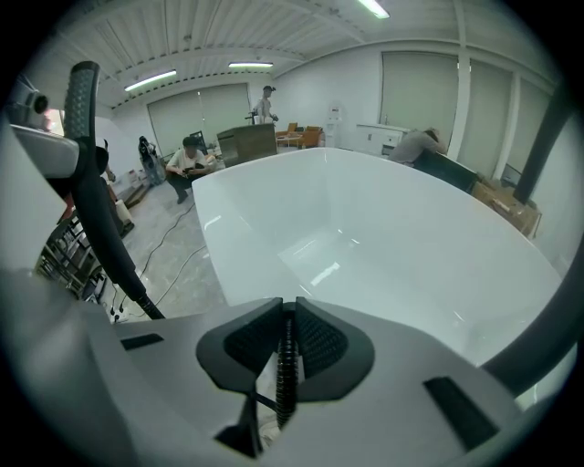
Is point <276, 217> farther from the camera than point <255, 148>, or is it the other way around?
point <255, 148>
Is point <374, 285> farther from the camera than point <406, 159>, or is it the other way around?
point <406, 159>
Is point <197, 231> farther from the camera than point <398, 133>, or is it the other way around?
point <398, 133>
